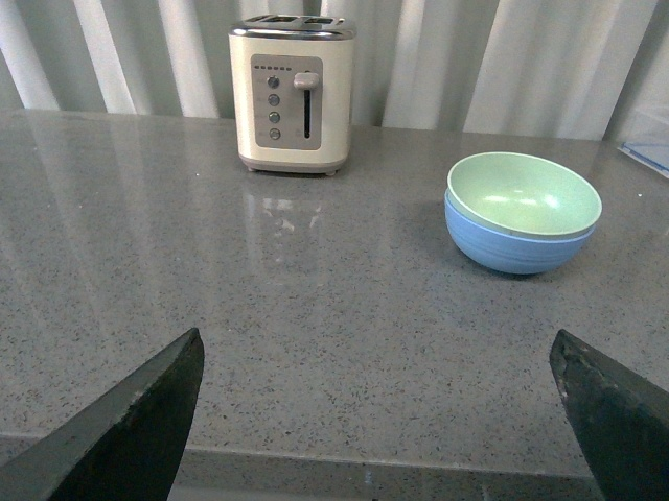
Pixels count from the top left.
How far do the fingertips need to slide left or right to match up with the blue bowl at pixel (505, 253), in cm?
13.6 to the right
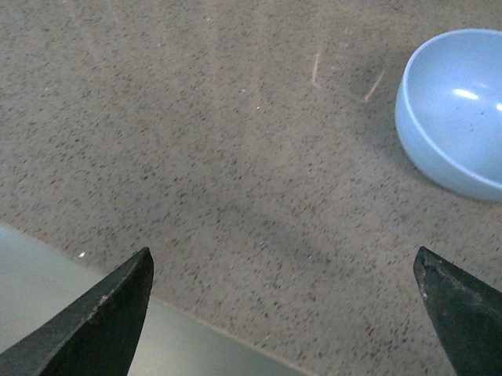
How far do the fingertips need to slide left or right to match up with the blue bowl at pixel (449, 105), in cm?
16.3 to the right
